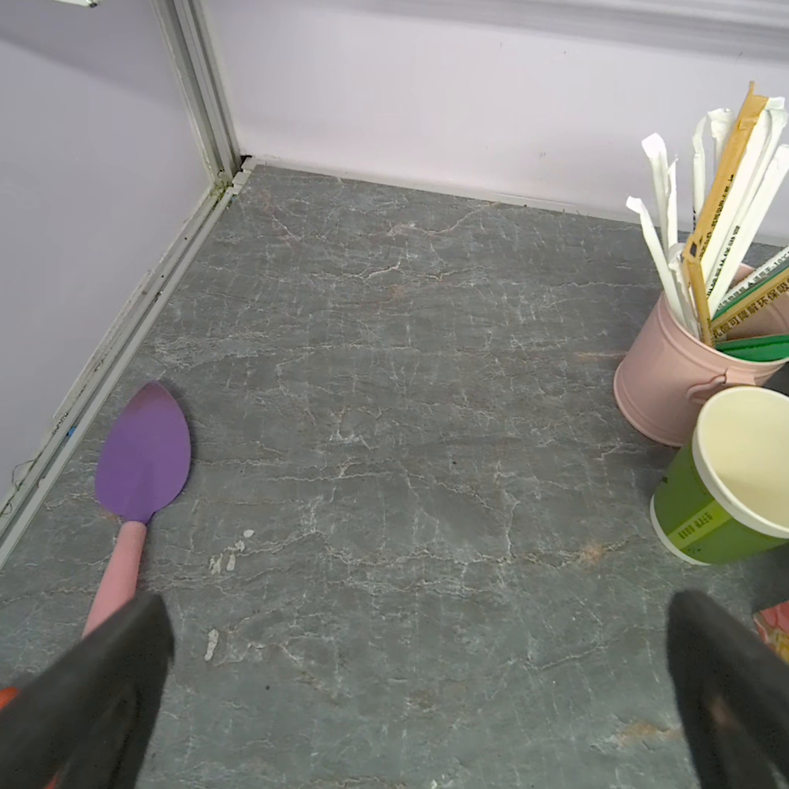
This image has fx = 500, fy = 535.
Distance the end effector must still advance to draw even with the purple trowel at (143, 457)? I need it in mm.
about 262 millimeters
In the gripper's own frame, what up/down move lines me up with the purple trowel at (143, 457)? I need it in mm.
171 millimeters down
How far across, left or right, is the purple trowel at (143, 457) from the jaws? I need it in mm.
207 millimeters left
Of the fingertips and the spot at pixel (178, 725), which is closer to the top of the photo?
the fingertips
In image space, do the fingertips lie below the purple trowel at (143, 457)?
yes
